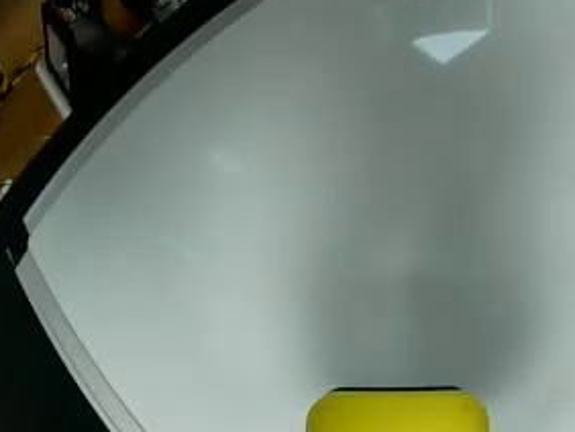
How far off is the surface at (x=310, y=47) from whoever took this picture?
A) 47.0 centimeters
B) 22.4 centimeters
B)
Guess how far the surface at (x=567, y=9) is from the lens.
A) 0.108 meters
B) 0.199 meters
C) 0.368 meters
B)
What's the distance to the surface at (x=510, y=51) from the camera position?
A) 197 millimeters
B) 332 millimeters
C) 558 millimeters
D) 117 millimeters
A)
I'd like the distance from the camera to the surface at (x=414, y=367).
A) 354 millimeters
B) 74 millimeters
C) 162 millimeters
C)
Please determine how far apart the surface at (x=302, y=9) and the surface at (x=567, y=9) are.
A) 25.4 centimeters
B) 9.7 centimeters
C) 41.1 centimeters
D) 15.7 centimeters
D)
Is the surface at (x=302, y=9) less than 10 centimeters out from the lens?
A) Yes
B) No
B)
